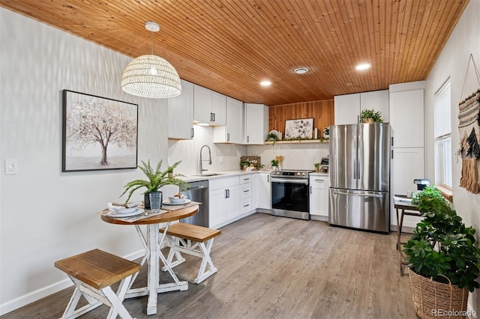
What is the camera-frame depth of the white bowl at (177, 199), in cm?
239.6
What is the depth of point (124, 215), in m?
1.993
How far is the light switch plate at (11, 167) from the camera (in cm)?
206.8
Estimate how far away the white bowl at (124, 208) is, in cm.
200.2
